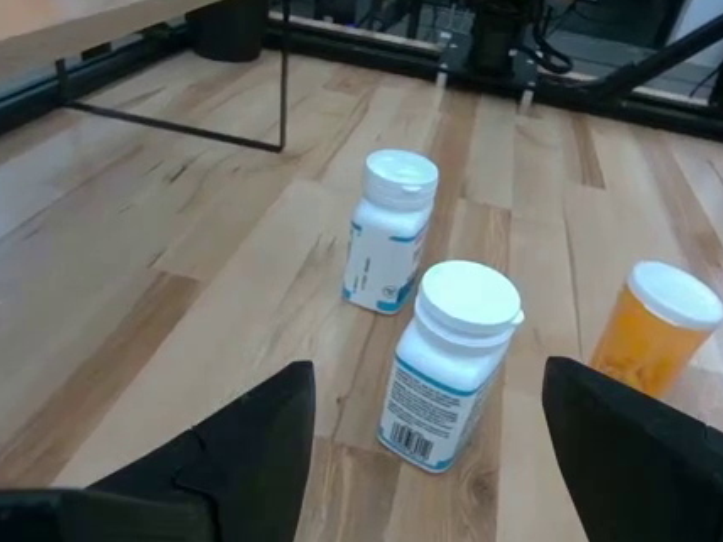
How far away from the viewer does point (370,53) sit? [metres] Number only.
0.707
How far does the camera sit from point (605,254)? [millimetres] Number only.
408
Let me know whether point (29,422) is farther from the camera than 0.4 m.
No
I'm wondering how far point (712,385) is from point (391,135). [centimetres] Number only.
35.5
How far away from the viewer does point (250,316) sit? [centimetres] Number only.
30.6
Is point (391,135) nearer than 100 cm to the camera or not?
Yes
